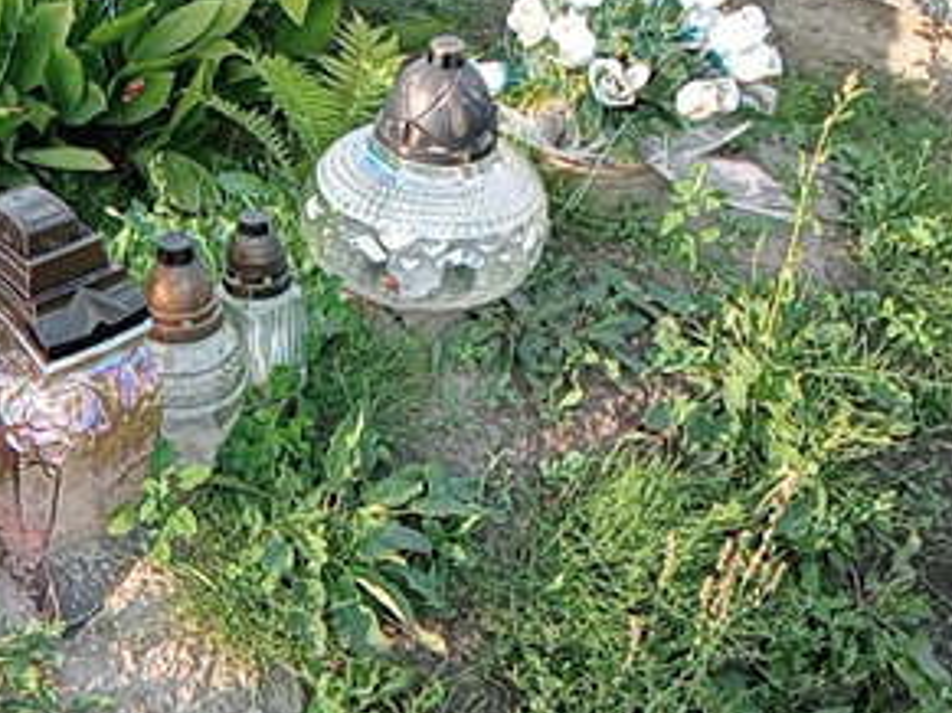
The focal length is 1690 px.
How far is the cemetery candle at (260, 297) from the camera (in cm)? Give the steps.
Edge pixels: (244, 212), (290, 371)
Actual size ≈ 15.6 cm
Apparent size = sqrt((290 - 244)^2 + (371 - 212)^2) = 166 px
Depth = focal length * actual size / apparent size = 1690 * 15.6 / 166 = 158.8 cm
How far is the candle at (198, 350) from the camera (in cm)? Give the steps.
Edge pixels: (185, 233), (212, 466)
Actual size ≈ 20.9 cm
Apparent size = sqrt((212 - 185)^2 + (466 - 233)^2) = 235 px
Depth = focal length * actual size / apparent size = 1690 * 20.9 / 235 = 150.3 cm
